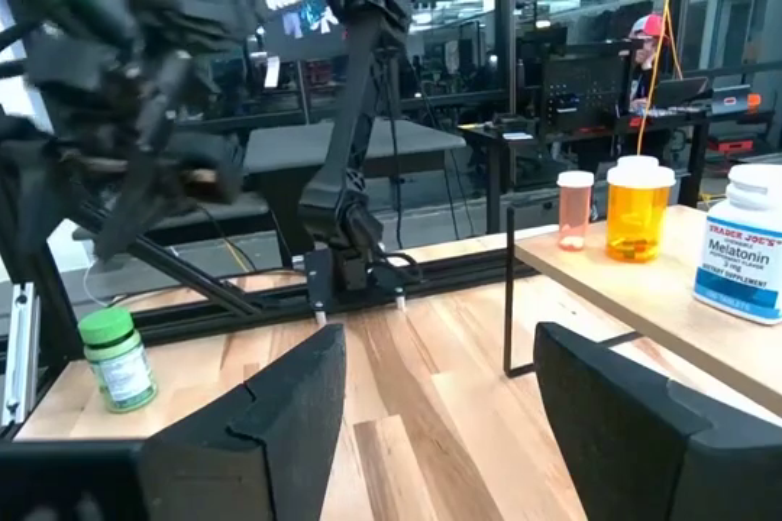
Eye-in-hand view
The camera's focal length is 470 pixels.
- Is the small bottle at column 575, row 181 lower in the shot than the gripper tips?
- No.
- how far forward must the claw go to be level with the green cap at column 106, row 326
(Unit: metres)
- About 0.291 metres.
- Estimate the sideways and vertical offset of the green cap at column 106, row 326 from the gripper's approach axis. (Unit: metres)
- Move the gripper 0.291 metres left and 0.156 metres down.
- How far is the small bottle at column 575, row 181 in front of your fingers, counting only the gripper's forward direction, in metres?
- I'd say 0.268 metres.
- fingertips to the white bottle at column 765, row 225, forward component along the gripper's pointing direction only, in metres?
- Looks like 0.145 metres.
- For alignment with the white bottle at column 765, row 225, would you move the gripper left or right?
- Right, I think.
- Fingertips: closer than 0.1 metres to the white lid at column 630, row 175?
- No.
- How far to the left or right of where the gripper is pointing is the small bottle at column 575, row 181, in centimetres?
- It's 12.3 centimetres right.
